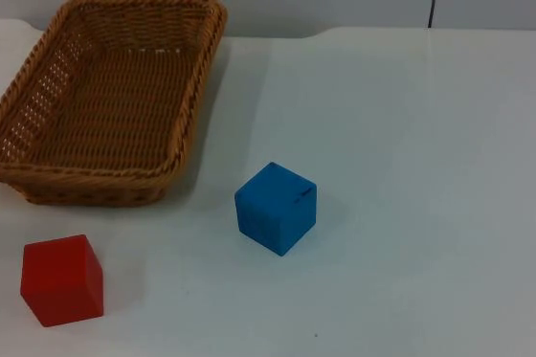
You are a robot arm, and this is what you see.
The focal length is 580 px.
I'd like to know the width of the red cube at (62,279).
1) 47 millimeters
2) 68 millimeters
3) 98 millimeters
2
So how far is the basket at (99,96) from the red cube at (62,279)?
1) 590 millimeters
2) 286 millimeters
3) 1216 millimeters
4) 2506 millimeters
2
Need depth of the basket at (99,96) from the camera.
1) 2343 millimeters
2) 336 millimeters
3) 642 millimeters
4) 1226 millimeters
3
